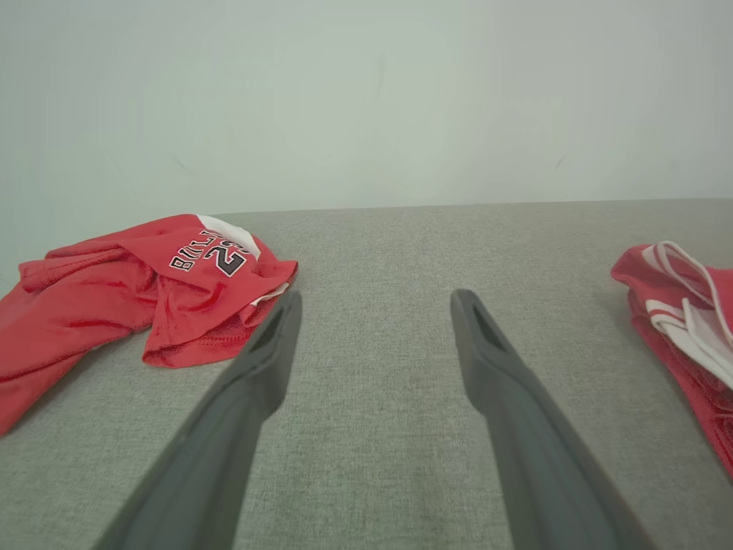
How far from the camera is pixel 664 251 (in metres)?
0.204

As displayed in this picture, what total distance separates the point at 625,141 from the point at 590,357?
48.0cm

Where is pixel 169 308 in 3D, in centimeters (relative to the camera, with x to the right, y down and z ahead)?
(-13.5, 2.3, 25.2)

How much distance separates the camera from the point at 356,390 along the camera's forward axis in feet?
0.661

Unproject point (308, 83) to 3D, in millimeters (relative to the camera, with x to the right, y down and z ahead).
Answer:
(-80, -265, 517)

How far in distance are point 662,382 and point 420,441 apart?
0.138 meters

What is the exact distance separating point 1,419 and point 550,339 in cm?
32.1

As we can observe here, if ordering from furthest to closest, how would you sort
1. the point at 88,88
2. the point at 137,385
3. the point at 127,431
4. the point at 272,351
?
1. the point at 88,88
2. the point at 137,385
3. the point at 127,431
4. the point at 272,351

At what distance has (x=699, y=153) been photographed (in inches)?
21.04

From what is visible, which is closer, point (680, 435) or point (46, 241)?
point (680, 435)

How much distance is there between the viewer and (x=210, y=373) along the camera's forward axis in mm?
221

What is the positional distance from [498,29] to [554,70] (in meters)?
0.095

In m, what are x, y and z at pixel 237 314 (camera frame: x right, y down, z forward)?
(-0.085, 0.026, 0.241)

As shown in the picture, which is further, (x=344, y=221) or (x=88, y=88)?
(x=88, y=88)

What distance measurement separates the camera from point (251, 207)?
60.9 cm

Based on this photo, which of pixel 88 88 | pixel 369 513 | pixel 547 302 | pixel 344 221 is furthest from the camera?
pixel 88 88

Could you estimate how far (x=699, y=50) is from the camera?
470 mm

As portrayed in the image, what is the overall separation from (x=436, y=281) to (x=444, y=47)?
37.3 centimetres

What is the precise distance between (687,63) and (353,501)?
26.38 inches

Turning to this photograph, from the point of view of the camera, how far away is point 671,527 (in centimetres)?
13.7

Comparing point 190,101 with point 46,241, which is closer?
point 190,101

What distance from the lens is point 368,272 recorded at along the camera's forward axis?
0.295m

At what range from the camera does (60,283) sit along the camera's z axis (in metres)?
0.255
